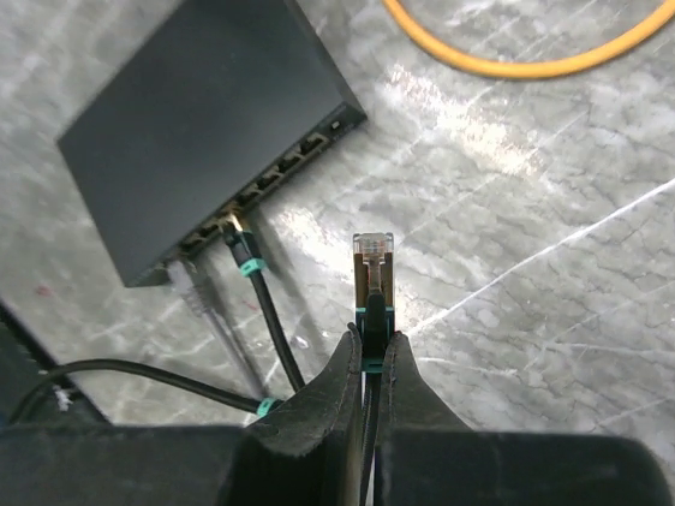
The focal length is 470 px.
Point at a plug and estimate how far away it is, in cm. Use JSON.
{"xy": [374, 259], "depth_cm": 13.4}
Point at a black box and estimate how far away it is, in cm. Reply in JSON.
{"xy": [179, 120], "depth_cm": 23.7}
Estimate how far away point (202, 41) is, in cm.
22.9
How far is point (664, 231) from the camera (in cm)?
18.6
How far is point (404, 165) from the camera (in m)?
0.223
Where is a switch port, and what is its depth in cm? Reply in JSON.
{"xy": [315, 141], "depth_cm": 22.6}
